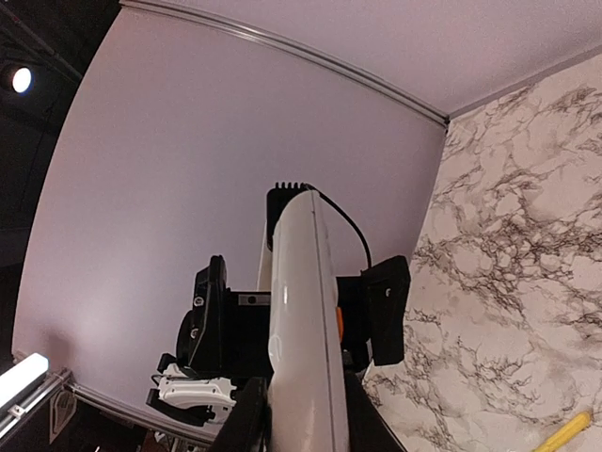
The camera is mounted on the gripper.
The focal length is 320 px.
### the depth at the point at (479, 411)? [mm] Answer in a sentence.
Measured from the camera, the point at (479, 411) is 356 mm away.

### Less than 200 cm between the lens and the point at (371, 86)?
Yes

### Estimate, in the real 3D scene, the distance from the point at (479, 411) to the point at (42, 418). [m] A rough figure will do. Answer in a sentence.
A string stretched from the point at (479, 411) to the point at (42, 418) would measure 4.53 m.

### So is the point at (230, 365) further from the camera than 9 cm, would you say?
Yes

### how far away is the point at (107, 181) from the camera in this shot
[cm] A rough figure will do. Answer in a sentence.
In camera coordinates, the point at (107, 181) has a depth of 69 cm.

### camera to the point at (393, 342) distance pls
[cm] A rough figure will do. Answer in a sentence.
From where the picture was taken, the point at (393, 342) is about 18 cm away.

